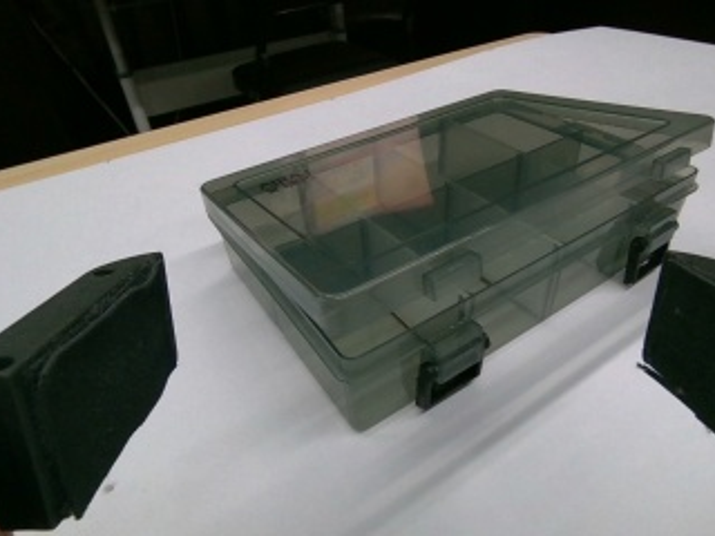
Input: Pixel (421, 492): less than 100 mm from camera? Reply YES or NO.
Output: NO
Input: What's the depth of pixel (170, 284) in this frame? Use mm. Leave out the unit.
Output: 251
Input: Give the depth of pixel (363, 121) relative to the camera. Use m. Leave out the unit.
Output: 0.403
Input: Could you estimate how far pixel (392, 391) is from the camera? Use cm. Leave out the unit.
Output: 16.7
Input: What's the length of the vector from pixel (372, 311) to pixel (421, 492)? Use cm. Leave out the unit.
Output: 6.2
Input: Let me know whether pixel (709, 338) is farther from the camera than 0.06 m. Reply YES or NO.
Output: YES
